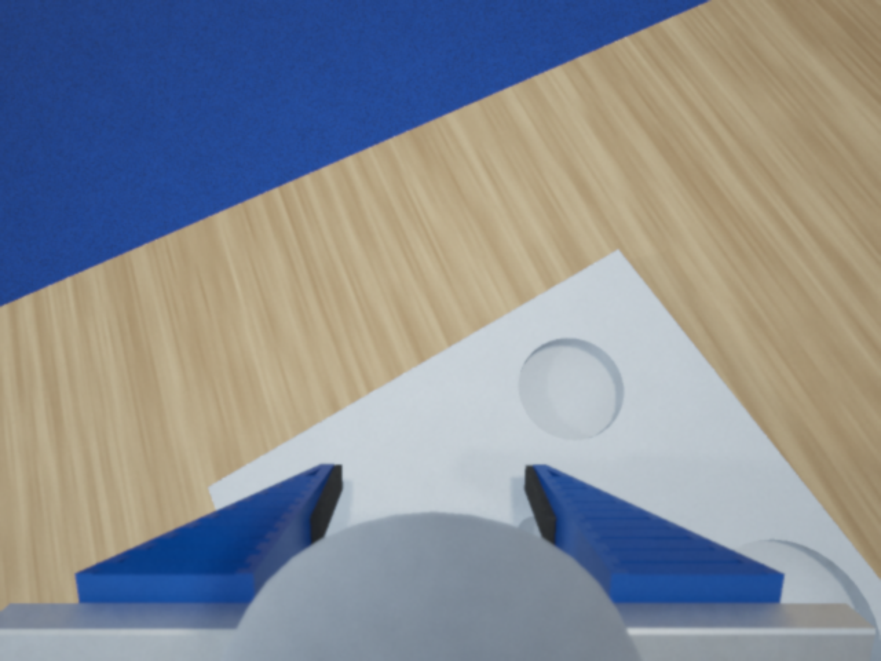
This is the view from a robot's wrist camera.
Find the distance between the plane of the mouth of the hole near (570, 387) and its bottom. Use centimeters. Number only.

0.8

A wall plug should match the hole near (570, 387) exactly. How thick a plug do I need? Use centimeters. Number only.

3.6

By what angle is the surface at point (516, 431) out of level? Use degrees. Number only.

0

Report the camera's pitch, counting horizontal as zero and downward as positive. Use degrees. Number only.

72

